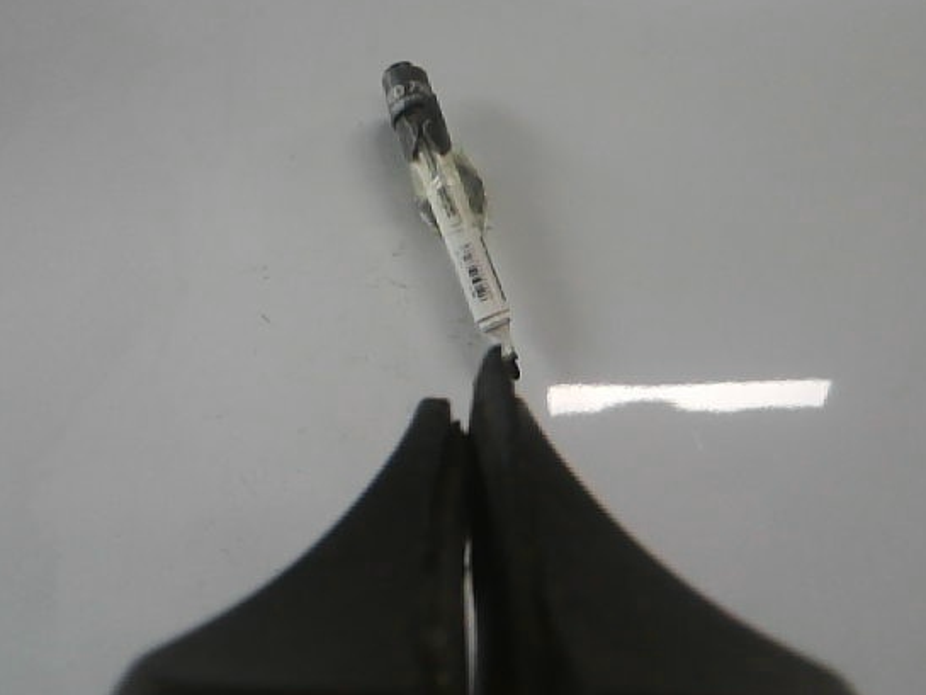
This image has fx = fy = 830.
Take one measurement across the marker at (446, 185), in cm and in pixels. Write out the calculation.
Real size: about 13.1 cm
Edges: (402, 61), (515, 376)
Apparent size = sqrt((515 - 402)^2 + (376 - 61)^2) = 335 px
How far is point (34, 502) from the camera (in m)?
0.337
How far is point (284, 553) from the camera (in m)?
0.330
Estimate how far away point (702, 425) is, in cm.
33.8
